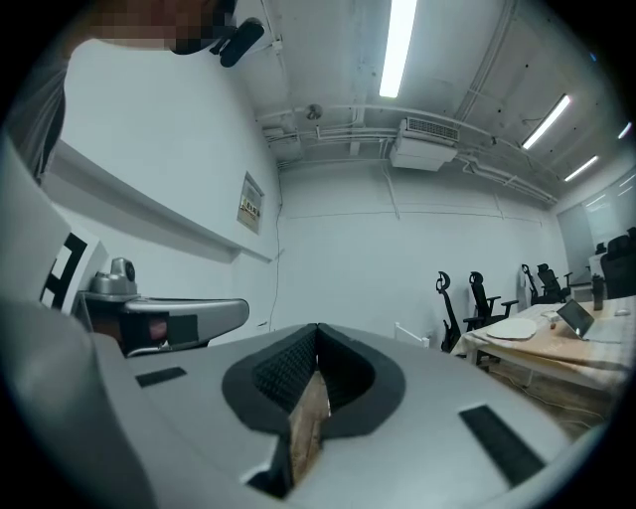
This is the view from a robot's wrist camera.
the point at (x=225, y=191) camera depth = 0.99 meters
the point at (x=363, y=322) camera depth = 1.67 meters
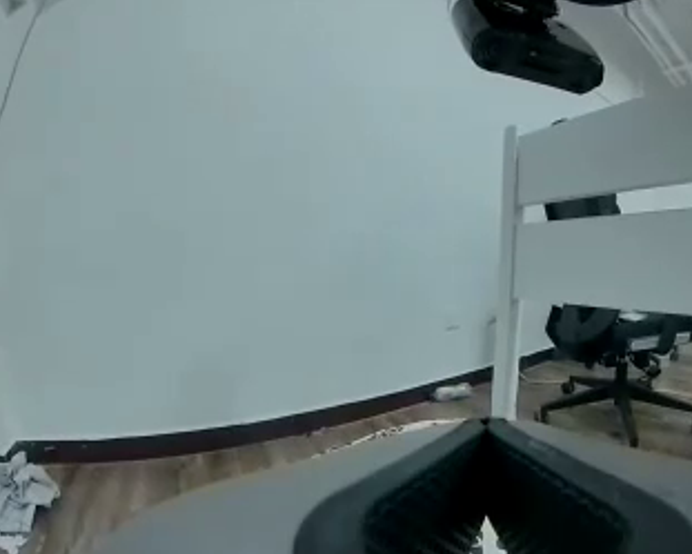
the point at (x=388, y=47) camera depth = 1.30 meters
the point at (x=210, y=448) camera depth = 1.14 meters
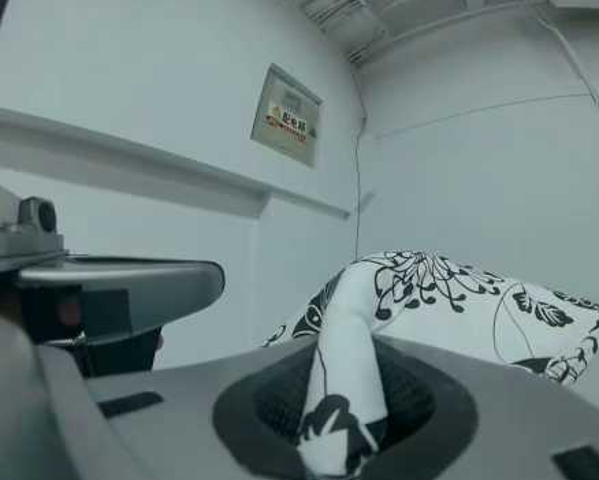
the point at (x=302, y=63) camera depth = 0.95 meters
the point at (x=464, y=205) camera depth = 0.79 meters
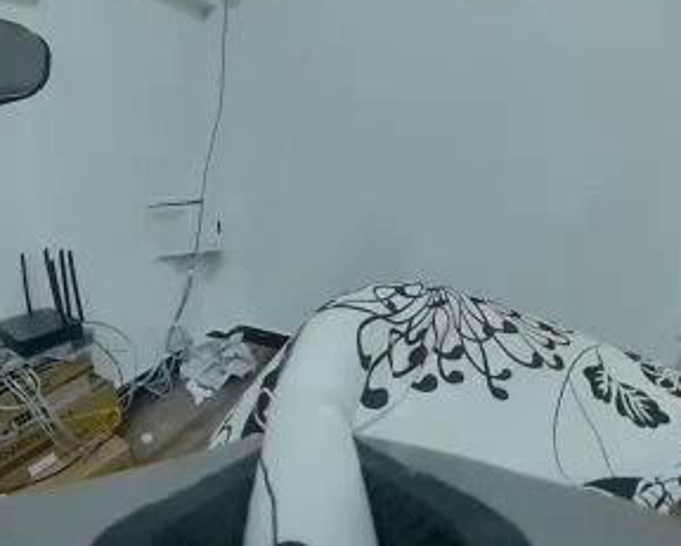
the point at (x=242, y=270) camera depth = 1.40 meters
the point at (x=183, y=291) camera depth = 1.30 meters
